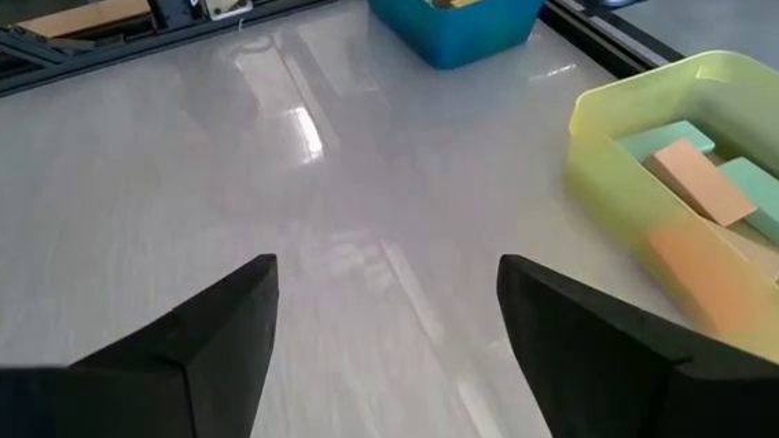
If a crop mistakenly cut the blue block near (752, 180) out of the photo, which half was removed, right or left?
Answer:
right
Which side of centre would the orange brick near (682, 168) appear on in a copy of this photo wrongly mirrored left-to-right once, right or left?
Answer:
left
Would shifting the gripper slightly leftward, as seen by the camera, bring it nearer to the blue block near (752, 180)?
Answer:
no
